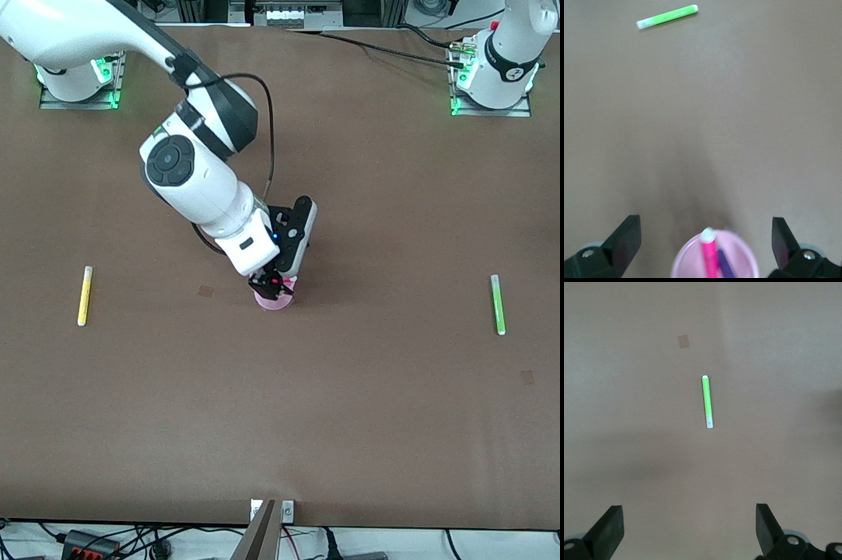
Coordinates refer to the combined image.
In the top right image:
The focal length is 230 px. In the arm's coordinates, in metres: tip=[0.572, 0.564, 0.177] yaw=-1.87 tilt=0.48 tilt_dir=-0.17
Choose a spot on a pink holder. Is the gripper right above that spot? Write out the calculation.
Pink holder: at (743, 262)
Where the gripper would land: (724, 222)
Error right in the picture ≈ 0.026 m
Error up in the picture ≈ -0.043 m
Picture right, in the arm's axes = (cos(yaw), sin(yaw)) = (cos(-1.87), sin(-1.87)) = (-0.295, -0.956)
Picture up, in the arm's axes = (-sin(yaw), cos(yaw)) = (0.956, -0.295)
Move = error right × picture right + error up × picture up = 0.026 × (-0.295, -0.956) + (-0.043) × (0.956, -0.295) = (-0.049, -0.012) m
Target = tip + move = (0.572, 0.564) + (-0.049, -0.012) = (0.523, 0.552) m
Distance to move = √((-0.049)² + (-0.012)²) = 0.050 m
Lined up (within 0.02 m)? 0.050 ≥ 0.02, so no
